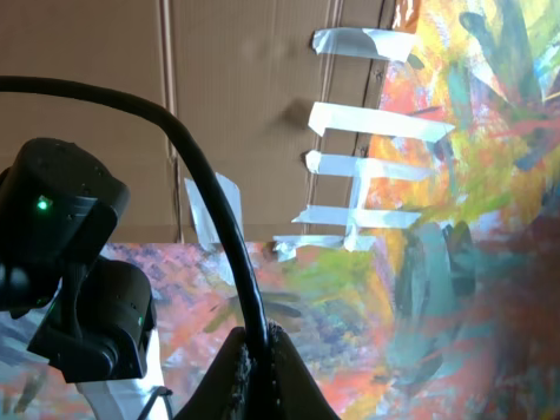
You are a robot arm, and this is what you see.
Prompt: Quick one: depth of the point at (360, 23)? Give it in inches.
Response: 28.3

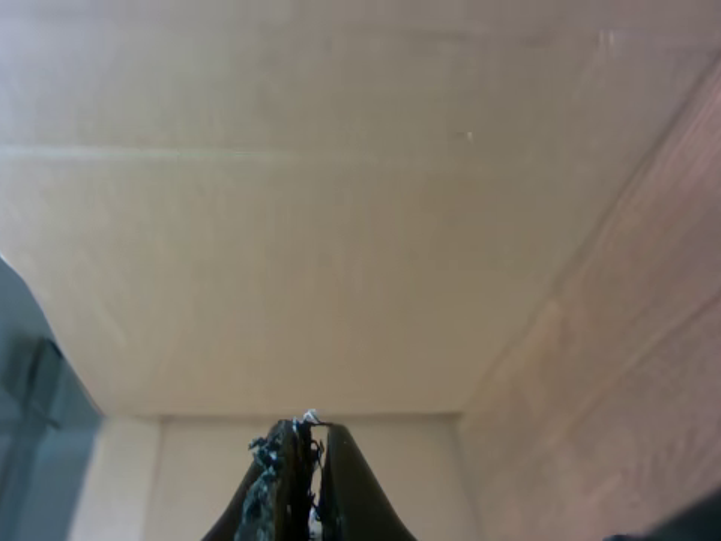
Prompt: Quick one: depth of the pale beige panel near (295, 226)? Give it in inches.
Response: 23.1

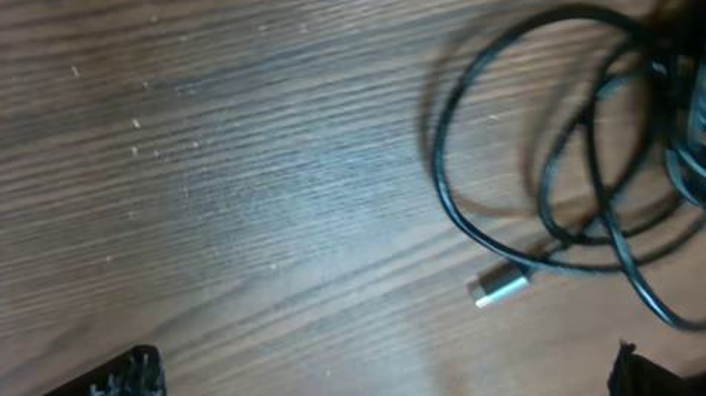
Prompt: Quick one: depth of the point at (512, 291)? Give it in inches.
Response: 9.4

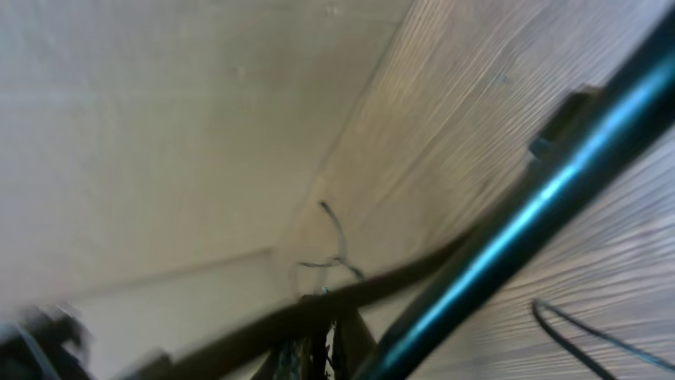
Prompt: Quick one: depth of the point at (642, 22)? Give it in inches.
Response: 11.0

